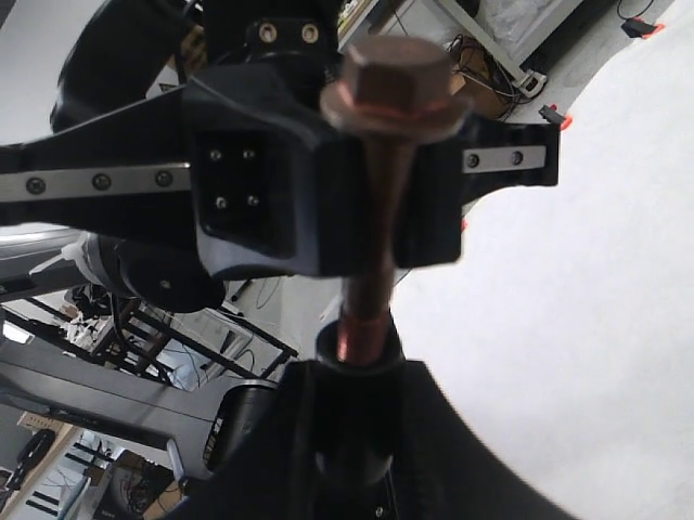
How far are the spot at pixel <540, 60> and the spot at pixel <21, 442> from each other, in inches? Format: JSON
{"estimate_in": 108.7}
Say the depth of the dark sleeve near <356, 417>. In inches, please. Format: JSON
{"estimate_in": 4.0}
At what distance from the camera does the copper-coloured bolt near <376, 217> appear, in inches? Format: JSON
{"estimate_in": 3.2}
